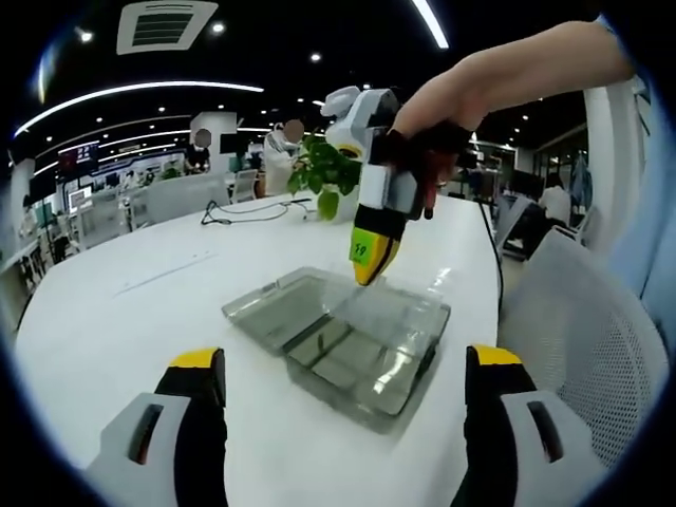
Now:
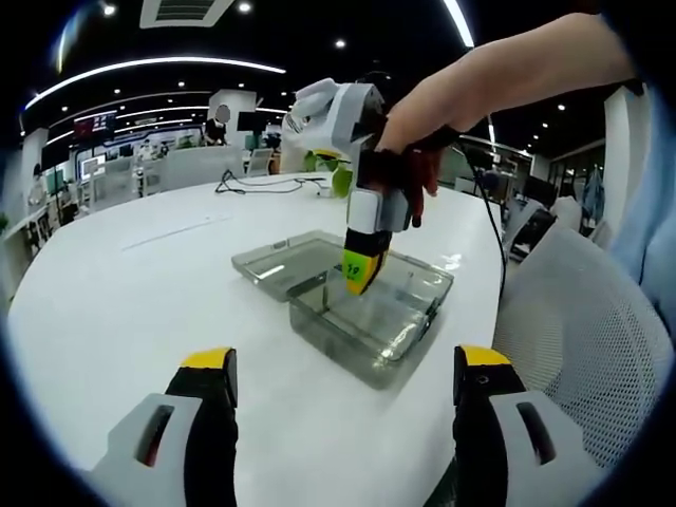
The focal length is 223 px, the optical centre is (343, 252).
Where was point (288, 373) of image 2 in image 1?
[292, 426]
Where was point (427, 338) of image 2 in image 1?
[427, 378]
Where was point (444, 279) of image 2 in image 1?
[440, 310]
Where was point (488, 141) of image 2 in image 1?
[470, 139]
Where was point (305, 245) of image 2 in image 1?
[295, 284]
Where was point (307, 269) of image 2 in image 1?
[299, 316]
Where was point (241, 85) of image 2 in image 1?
[221, 106]
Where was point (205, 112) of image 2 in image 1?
[187, 136]
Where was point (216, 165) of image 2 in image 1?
[201, 191]
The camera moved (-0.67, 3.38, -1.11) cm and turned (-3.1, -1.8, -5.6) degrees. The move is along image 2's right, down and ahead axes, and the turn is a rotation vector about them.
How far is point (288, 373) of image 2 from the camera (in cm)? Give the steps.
In image 1: (292, 426)
Lens distortion: too large to triangulate
Depth: about 16.3 cm
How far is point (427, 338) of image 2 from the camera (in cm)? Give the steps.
In image 1: (427, 378)
Lens distortion: too large to triangulate
Depth: about 21.5 cm
